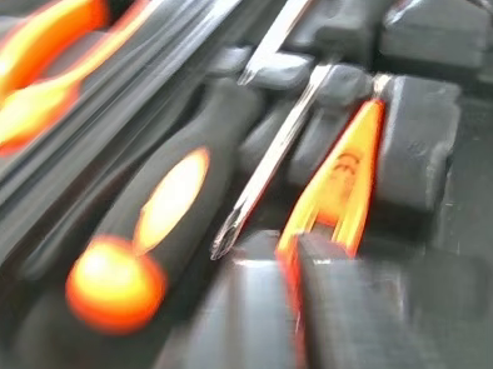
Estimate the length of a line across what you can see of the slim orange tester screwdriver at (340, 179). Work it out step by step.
Actual size ~ 1.6 cm
Edges: (319, 168), (371, 195)
Apparent size = sqrt((371 - 319)**2 + (195 - 168)**2) = 59 px
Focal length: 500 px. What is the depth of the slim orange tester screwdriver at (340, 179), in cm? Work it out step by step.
Depth = focal length * actual size / apparent size = 500 * 1.6 / 59 = 13.6 cm
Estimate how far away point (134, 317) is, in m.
0.12
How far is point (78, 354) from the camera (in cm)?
11.5
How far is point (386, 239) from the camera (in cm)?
13.9
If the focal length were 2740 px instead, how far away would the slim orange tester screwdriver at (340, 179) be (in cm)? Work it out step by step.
Depth = focal length * actual size / apparent size = 2740 * 1.6 / 59 = 74.3 cm
